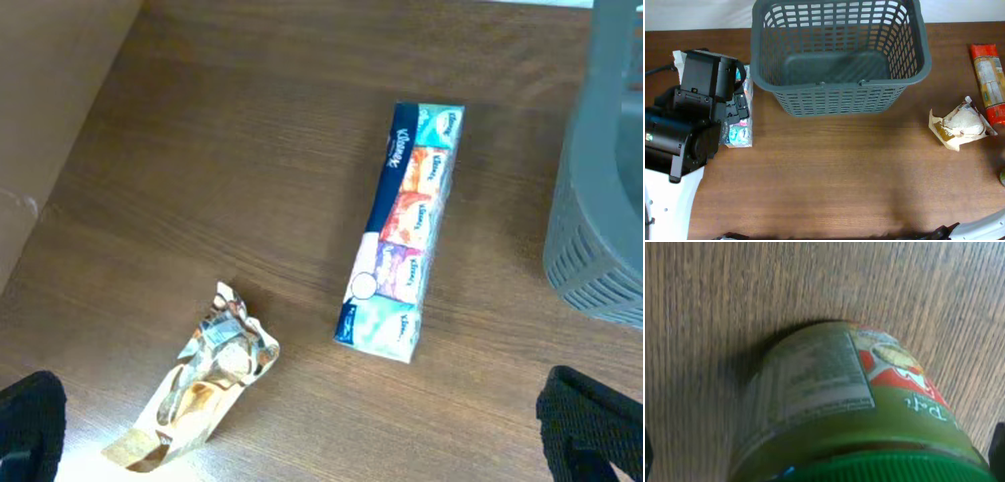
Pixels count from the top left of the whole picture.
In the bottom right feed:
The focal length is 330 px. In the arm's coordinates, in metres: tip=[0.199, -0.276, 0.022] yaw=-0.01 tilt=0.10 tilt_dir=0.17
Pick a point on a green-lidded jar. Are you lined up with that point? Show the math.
Green-lidded jar: pixel (847, 423)
Going straight down, the gripper lands at: (815, 378)
Gap right in the picture ~ 0.003 m
Gap up in the picture ~ 0.025 m (as if seen from straight overhead; perspective puts the point's pixel below the landing spot)
Picture right, in the arm's axes = (cos(yaw), sin(yaw)) = (cos(-0.01), sin(-0.01)) = (1.000, -0.010)
Picture up, in the arm's axes = (-sin(yaw), cos(yaw)) = (0.010, 1.000)
Move = gap right * picture right + gap up * picture up = 0.003 * (1.000, -0.010) + 0.025 * (0.010, 1.000) = (0.003, 0.025) m
Goal = tip + move = (0.199, -0.276) + (0.003, 0.025) = (0.202, -0.251) m
Length of the move = sqrt(0.003**2 + 0.025**2) = 0.025 m
Lined up (within 0.02 m)? 0.025 >= 0.02, so no
